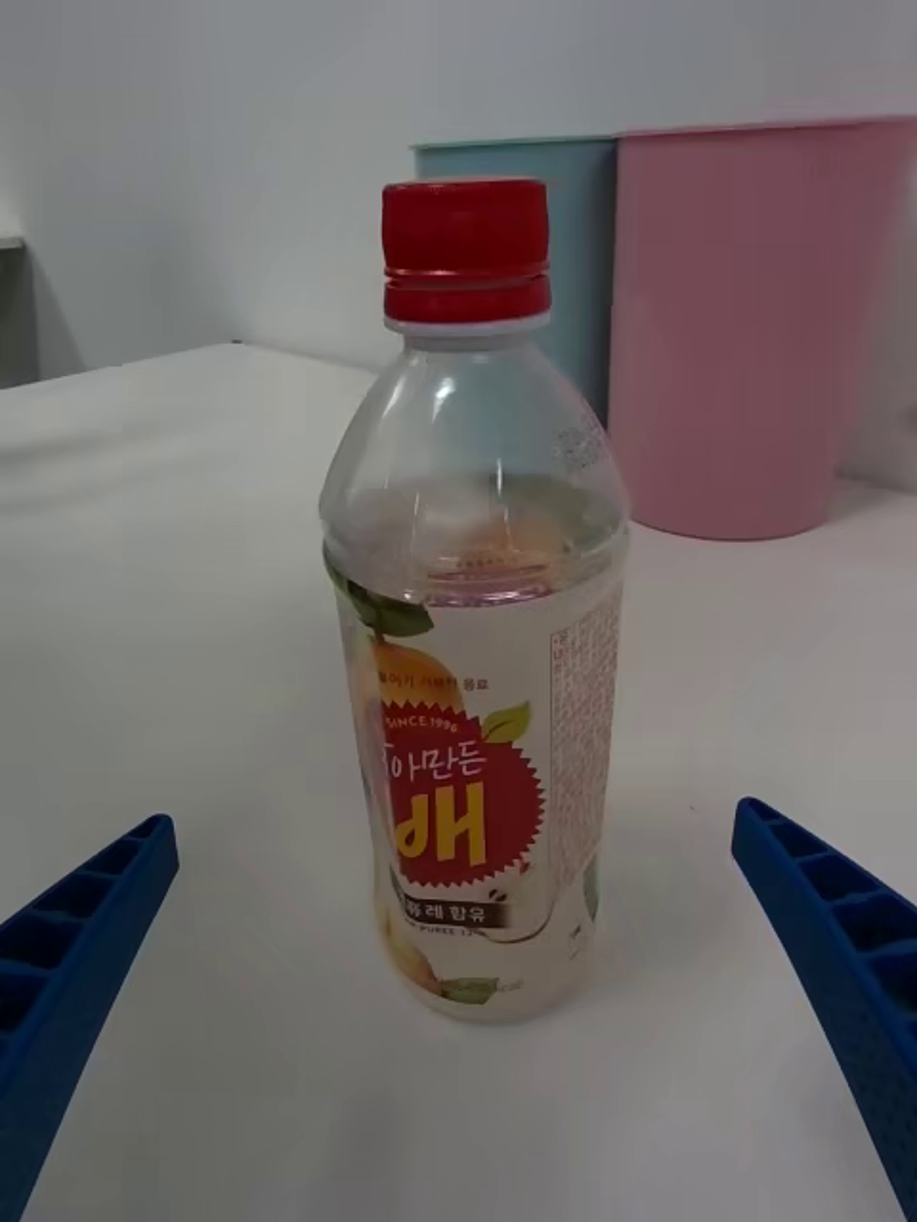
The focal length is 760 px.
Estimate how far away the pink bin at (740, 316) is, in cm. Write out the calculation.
Real size ~ 21.9 cm
Opposite edges: (748, 539), (766, 131)
Size in pixels = sqrt((766 - 748)**2 + (539 - 131)**2) = 408 px
Distance from the camera = focal length * real size / size in pixels = 760 * 21.9 / 408 = 40.8 cm
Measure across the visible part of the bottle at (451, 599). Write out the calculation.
Real size ~ 6.0 cm
Opposite edges: (339, 599), (618, 599)
Size in pixels = 618 - 339 = 279 px
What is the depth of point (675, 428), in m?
0.45
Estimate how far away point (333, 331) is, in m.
0.89
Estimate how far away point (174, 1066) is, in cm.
20.6
